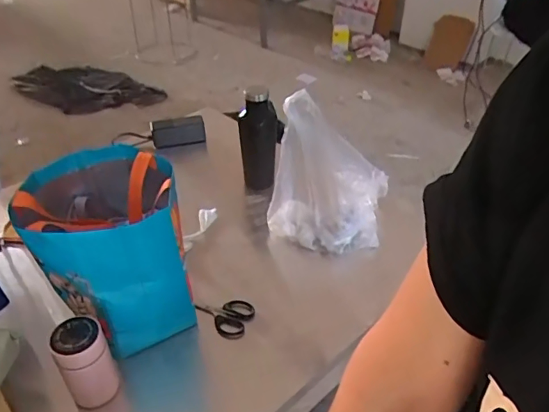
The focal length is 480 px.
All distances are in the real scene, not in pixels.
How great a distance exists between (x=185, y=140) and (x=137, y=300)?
675 millimetres

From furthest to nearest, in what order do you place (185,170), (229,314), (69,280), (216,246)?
(185,170)
(216,246)
(229,314)
(69,280)

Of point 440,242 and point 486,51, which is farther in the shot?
point 486,51

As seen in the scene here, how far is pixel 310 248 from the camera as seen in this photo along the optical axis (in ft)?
3.013

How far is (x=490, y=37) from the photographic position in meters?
2.182

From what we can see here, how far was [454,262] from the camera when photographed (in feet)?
0.981

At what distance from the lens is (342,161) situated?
89.1 centimetres

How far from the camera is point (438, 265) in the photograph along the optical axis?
1.031ft

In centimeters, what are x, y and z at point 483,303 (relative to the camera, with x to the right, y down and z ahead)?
(12.3, 5.7, 27.9)

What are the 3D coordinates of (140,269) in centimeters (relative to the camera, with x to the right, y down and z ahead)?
(-18.3, 8.7, 64.6)

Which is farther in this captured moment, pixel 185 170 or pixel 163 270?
pixel 185 170

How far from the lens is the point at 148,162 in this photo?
2.296 ft

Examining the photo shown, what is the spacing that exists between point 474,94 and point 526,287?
2377 millimetres

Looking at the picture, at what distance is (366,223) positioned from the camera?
93.7 centimetres

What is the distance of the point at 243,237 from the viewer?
0.961m

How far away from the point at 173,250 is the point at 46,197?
254 millimetres

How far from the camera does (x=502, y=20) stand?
2.116 m

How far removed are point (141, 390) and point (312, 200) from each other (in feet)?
1.432

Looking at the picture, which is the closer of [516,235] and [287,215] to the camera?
[516,235]

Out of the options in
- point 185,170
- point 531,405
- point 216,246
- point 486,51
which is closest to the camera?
point 531,405

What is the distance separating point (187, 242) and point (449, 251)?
2.220ft

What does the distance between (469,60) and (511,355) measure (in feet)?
7.821

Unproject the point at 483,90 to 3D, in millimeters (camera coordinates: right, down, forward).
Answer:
(1041, -573, 2371)
